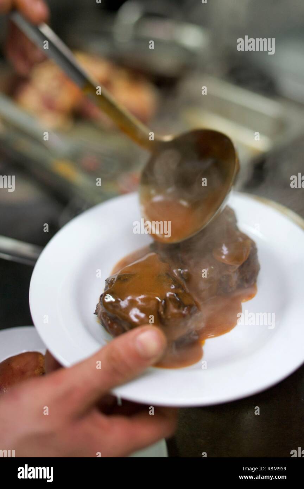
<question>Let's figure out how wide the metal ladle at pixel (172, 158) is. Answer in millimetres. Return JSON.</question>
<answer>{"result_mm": 78}</answer>
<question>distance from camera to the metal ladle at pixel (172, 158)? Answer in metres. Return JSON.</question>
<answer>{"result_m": 0.537}</answer>
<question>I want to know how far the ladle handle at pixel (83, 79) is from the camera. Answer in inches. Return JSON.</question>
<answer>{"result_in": 19.9}</answer>
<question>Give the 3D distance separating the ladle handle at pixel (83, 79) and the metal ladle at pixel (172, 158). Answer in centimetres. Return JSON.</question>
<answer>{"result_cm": 10.2}</answer>
